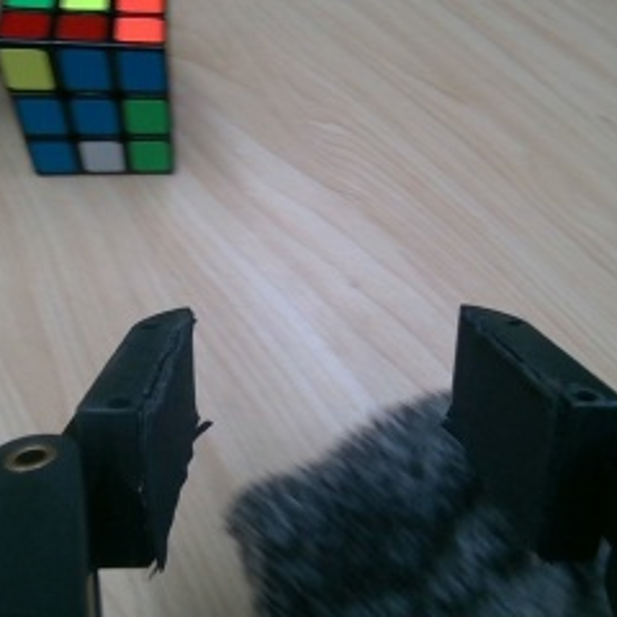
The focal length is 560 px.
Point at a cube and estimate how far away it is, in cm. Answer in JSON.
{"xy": [80, 47], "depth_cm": 18.3}
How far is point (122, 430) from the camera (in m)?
0.07
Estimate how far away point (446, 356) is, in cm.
19.4
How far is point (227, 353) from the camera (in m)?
0.18
